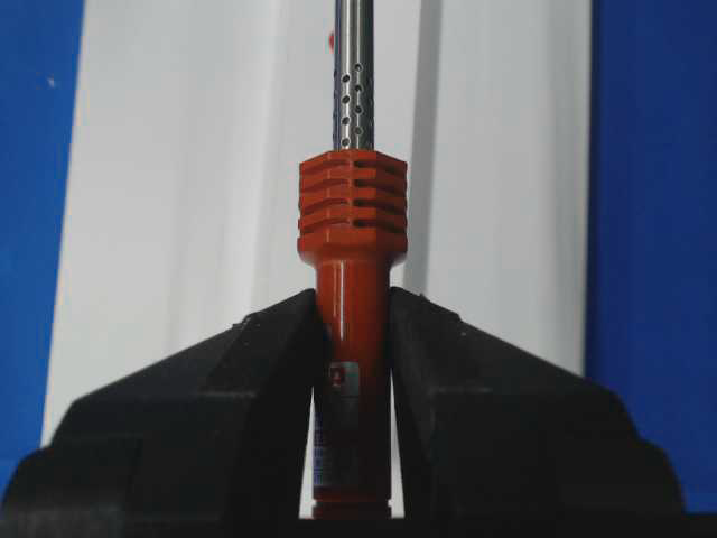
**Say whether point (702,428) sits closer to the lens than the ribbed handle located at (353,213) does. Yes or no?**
No

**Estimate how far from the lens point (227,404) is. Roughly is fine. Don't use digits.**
Seventy-eight millimetres

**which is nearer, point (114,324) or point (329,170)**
Point (329,170)

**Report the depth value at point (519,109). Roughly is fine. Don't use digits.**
Three hundred twenty-one millimetres

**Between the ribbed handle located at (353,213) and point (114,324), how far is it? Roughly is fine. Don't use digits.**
One hundred eighty-one millimetres

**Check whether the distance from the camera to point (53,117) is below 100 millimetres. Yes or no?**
No

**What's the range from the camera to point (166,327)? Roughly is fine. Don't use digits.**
Two hundred ninety-six millimetres

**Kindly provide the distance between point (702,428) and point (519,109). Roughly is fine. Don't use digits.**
One hundred fifty-seven millimetres

